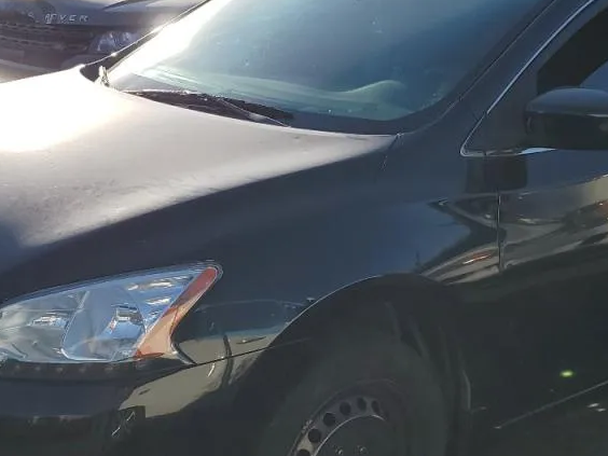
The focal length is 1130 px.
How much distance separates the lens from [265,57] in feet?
12.1

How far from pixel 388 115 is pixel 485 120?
0.88 feet

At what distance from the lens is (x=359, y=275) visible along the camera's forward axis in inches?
107

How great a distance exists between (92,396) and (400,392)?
85 centimetres

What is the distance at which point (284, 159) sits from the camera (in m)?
2.91

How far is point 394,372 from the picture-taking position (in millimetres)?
2842

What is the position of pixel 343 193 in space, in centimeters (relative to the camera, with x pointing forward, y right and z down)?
(281, 10, -9)

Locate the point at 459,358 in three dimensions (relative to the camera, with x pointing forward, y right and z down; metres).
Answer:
(3.02, 0.42, 0.35)

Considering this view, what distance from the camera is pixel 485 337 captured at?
3069 millimetres

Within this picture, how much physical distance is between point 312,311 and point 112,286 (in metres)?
0.47

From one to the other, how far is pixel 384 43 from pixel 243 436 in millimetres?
1472

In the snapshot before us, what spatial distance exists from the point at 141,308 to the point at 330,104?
3.59ft

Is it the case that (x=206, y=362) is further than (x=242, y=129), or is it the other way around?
(x=242, y=129)

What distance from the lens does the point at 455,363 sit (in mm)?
3023

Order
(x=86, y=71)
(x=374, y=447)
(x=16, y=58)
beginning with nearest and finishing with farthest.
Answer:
(x=374, y=447), (x=86, y=71), (x=16, y=58)

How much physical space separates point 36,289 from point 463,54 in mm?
1495

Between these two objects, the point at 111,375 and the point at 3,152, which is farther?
the point at 3,152

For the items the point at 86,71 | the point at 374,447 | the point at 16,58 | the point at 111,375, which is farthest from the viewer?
the point at 16,58

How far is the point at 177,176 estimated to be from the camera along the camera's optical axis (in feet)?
9.22

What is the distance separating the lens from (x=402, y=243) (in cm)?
282

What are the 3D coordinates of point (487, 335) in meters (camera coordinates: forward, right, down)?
(3.07, 0.50, 0.29)

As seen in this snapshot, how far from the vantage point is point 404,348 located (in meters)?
2.88

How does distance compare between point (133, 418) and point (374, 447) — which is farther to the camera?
point (374, 447)
